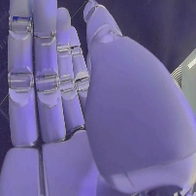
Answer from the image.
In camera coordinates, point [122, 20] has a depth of 97.6 centimetres.
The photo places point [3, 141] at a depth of 59.1 centimetres.
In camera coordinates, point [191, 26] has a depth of 88.6 centimetres.
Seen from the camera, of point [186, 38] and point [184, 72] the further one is point [184, 72].
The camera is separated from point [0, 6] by 54.4 centimetres.
